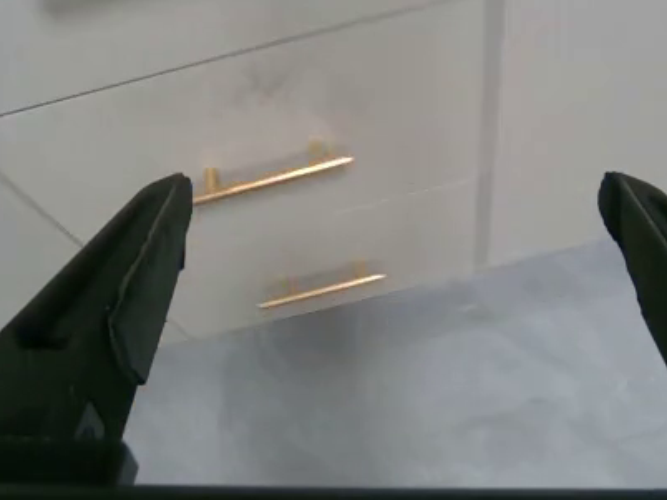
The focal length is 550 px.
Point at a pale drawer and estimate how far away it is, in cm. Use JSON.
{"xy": [367, 87], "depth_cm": 45.3}
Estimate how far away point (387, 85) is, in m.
0.457
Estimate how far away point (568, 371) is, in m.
0.767
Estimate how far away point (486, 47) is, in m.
0.449
